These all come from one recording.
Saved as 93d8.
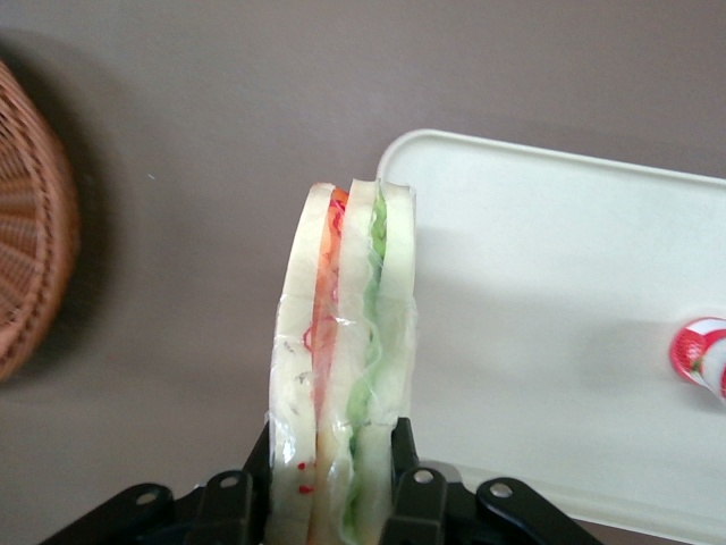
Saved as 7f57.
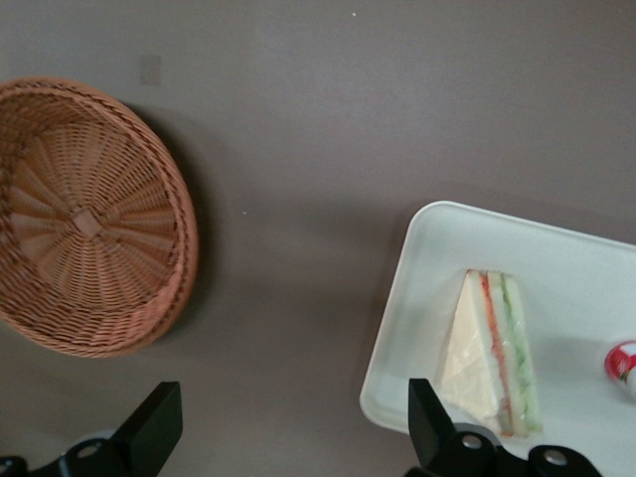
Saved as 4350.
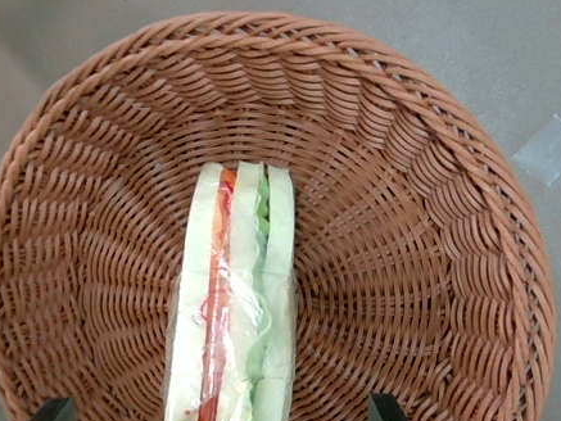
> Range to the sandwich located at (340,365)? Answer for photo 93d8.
146 mm
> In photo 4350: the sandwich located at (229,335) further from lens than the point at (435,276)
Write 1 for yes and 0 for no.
0
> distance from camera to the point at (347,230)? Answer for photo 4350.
270 mm
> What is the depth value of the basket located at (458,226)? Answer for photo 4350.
246 mm
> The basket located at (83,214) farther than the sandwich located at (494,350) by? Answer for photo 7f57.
91 mm
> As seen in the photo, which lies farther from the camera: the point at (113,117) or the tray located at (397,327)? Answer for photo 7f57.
The tray located at (397,327)
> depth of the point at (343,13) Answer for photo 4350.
277 mm
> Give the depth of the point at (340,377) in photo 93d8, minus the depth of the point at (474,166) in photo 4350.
-70 mm
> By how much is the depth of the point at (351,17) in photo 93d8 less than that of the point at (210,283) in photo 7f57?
145 mm
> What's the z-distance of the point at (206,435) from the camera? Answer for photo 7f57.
498 mm
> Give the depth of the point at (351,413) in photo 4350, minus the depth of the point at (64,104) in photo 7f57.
-99 mm
